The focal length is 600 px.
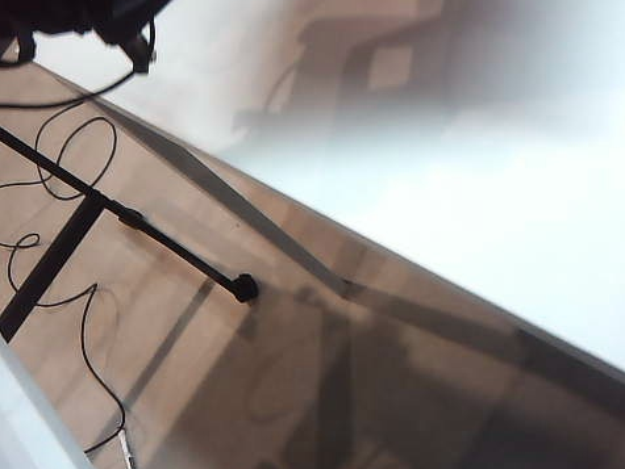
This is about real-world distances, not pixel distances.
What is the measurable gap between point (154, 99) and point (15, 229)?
163.4 centimetres

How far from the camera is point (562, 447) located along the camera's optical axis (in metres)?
0.918

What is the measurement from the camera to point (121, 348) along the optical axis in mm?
1456

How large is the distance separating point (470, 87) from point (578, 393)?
2.433 feet

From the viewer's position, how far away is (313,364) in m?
1.183

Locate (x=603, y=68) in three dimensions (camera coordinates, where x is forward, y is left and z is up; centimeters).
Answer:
(32.4, -15.4, 8.8)

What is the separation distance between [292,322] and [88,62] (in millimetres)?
766

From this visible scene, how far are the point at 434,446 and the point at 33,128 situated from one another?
1814 millimetres

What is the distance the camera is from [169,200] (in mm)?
1612

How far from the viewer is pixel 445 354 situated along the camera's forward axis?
106.6 centimetres

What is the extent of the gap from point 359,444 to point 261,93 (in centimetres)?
79.4

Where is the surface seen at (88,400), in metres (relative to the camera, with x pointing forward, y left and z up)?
(1.437, 0.543, -0.403)

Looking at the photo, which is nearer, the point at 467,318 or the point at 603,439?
the point at 603,439

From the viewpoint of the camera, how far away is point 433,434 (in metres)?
1.016

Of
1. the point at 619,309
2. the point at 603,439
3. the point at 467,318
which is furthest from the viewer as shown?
the point at 467,318

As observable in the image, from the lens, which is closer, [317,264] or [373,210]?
[373,210]

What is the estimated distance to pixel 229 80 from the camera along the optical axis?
18.74 inches

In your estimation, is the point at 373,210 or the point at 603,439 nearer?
the point at 373,210

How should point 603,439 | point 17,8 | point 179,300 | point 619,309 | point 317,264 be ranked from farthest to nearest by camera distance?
point 179,300
point 317,264
point 603,439
point 17,8
point 619,309

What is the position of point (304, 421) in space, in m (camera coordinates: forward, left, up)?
(1.139, 0.015, -0.359)

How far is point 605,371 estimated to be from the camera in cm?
27.2

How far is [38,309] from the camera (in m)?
1.684

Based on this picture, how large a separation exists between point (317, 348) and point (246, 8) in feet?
2.659
